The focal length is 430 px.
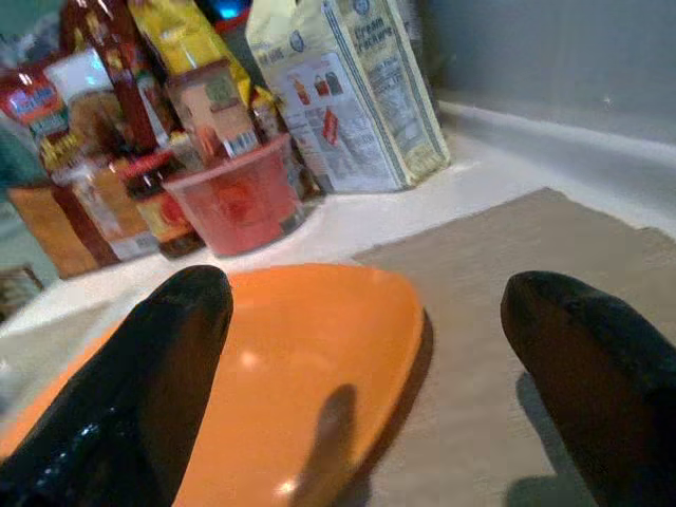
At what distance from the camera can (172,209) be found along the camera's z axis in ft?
1.456

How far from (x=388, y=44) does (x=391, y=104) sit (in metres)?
0.049

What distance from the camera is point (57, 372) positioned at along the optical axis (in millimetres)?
310

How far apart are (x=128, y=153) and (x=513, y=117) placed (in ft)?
1.348

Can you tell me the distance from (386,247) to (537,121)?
16.3cm

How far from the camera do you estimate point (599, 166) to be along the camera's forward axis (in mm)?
261

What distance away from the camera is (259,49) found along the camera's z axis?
1.373 feet

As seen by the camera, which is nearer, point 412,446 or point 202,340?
point 202,340

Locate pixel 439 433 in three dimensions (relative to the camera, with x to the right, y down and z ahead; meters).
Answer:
(0.036, 0.067, 0.151)

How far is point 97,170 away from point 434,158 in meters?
0.379

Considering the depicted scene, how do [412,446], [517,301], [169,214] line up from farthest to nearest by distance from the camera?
[169,214] → [412,446] → [517,301]

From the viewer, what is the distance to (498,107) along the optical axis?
40.7 centimetres

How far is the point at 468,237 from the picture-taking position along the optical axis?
0.907ft

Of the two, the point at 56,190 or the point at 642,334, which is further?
the point at 56,190

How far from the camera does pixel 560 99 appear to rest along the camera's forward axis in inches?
11.76

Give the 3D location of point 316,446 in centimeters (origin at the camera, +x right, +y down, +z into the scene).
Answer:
(-0.8, 7.5, 15.9)

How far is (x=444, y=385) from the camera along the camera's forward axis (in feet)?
0.560
